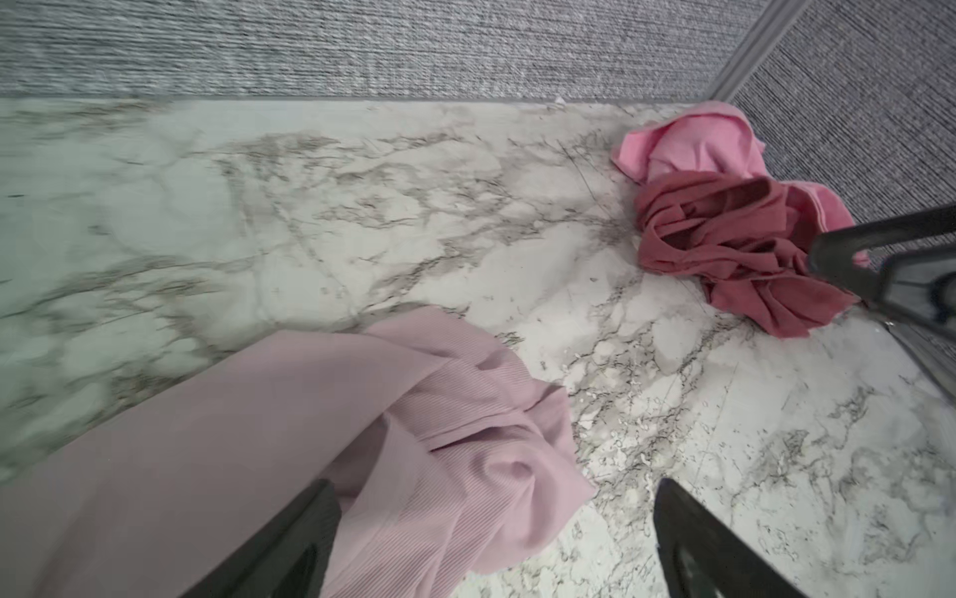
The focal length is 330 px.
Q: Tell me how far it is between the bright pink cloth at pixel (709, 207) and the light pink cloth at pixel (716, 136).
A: Around 7.6 centimeters
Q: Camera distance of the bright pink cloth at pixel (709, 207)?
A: Around 36.6 centimeters
